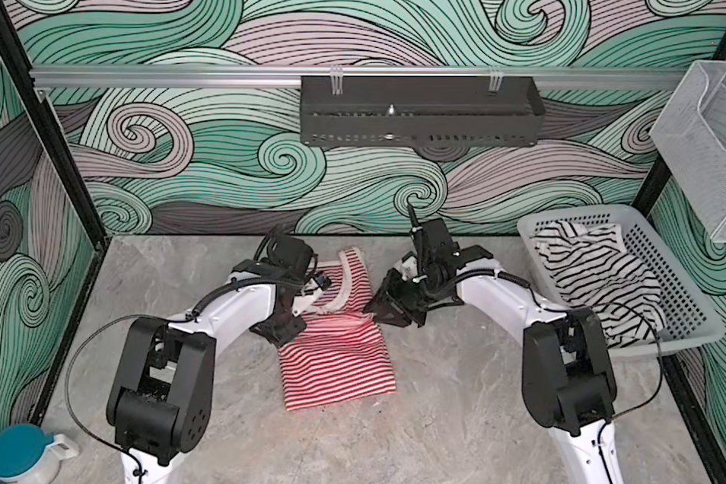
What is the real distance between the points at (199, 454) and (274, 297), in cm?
34.3
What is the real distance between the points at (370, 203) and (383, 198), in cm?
3.0
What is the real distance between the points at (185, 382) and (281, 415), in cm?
42.6
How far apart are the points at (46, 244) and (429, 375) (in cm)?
77.2
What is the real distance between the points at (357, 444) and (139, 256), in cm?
63.2
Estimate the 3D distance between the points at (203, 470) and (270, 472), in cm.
11.0
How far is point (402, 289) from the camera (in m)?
0.95
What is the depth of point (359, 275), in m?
1.14
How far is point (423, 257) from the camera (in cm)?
88.0
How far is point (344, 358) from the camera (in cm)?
98.4
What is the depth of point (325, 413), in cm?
96.1
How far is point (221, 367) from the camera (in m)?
1.02
